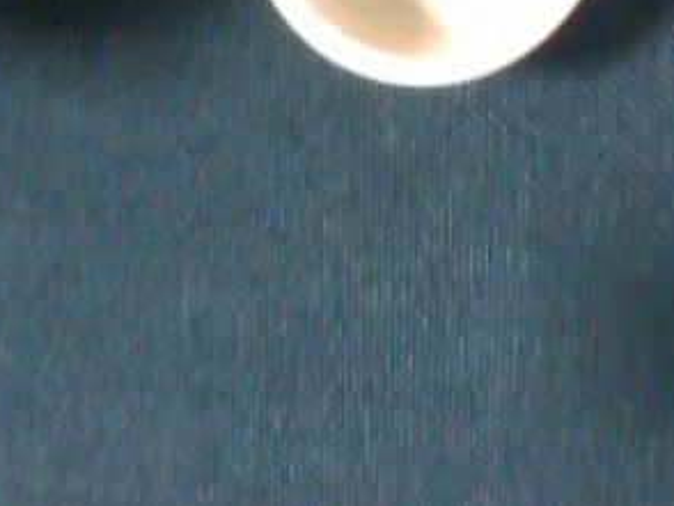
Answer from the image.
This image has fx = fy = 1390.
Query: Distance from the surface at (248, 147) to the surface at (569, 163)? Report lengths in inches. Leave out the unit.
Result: 2.3
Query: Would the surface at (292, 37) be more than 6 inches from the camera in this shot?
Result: Yes.
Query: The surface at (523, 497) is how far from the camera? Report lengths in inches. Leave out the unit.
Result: 10.9
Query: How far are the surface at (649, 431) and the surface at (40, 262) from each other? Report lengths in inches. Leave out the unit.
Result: 4.8
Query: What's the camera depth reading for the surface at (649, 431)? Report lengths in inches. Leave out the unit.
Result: 10.7
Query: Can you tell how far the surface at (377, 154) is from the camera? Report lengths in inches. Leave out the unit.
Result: 10.2
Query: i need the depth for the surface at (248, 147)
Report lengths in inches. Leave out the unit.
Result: 10.3
